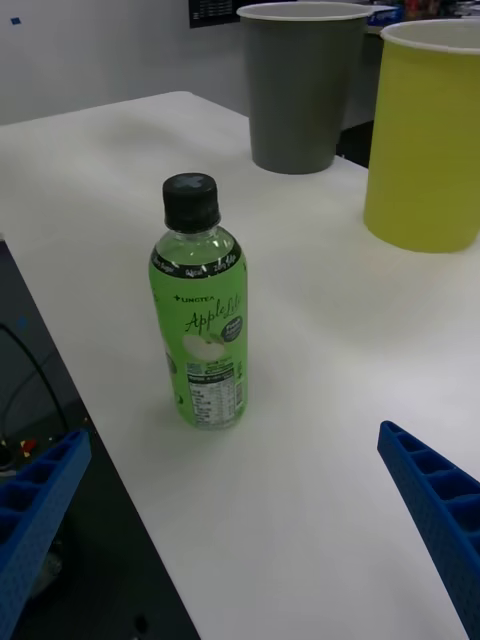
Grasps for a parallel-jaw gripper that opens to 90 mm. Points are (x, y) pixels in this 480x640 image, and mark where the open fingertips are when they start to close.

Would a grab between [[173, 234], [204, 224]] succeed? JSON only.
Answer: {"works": false, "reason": "too_narrow"}

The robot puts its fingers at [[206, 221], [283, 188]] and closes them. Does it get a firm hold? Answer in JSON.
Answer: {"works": false, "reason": "finger_hits_object"}

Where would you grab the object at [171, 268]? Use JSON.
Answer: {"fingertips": [[126, 247], [259, 240]]}

